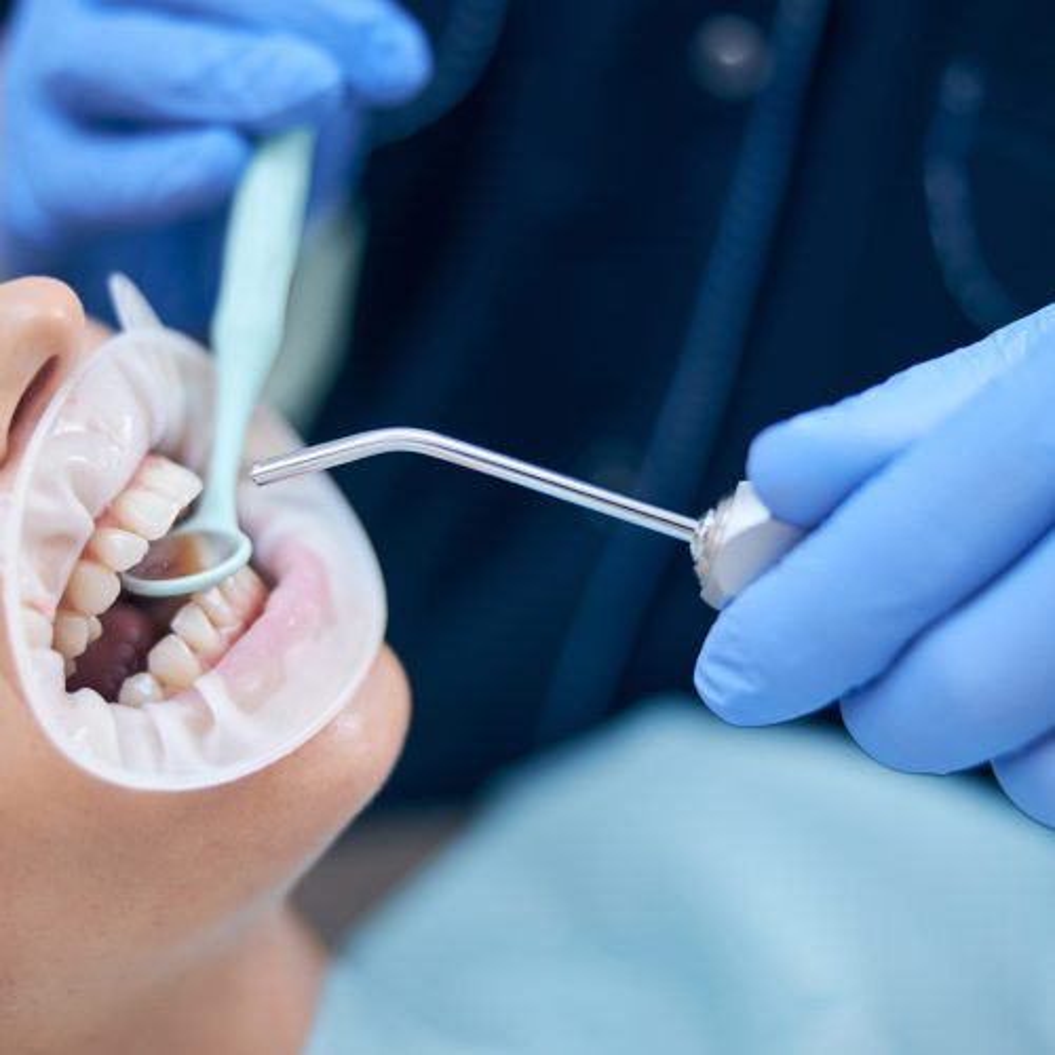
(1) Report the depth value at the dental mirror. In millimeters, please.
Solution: approximately 451 millimetres
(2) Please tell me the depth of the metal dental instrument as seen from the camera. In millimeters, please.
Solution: approximately 380 millimetres
